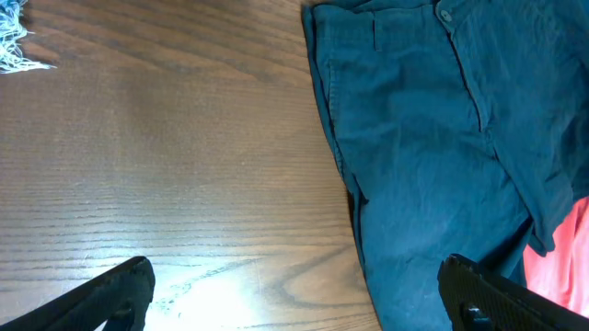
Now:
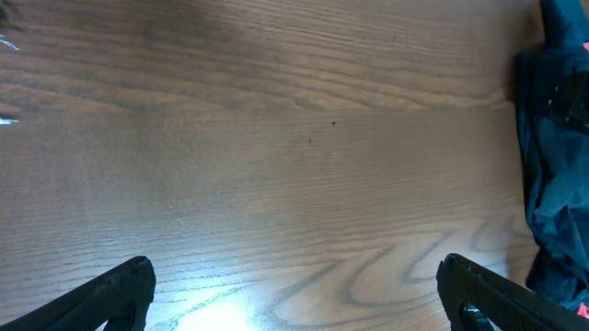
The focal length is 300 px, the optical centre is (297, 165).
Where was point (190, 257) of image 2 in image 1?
[209, 224]
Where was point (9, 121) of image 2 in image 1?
[47, 66]
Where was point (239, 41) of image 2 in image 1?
[279, 14]
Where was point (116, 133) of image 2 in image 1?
[149, 92]
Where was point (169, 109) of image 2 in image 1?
[204, 74]
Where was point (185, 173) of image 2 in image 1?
[212, 140]
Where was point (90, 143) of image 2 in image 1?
[123, 99]
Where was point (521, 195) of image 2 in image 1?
hidden
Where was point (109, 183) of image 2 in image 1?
[139, 141]
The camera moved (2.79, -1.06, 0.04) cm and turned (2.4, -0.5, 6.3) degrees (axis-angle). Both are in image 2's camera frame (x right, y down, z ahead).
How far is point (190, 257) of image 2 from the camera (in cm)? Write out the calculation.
Match in image 1: (209, 224)
Lens distortion: small
With the camera's turn undone = (209, 224) rotated by (-2.4, 0.5, -6.3) degrees = (219, 246)
Shift in x = 219 - 190 = 29 px
Pixels from centre = 219 - 297 = -78 px
Depth = (focal length * move right - pixels from centre * move ahead) / shift = (300 * 2.79 - (-78) * 0.04) / 29 = (837 - (-3.12)) / 29 = 840.12 / 29 = 29.0 cm
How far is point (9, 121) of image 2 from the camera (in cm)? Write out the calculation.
Match in image 1: (47, 66)
Lens distortion: small
With the camera's turn undone = (47, 66) rotated by (-2.4, 0.5, -6.3) degrees = (46, 108)
Shift in x = 46 - 9 = 37 px
Pixels from centre = 46 - 297 = -251 px
Depth = (focal length * move right - pixels from centre * move ahead) / shift = (300 * 2.79 - (-251) * 0.04) / 37 = (837 - (-10.04)) / 37 = 847.04 / 37 = 22.9 cm
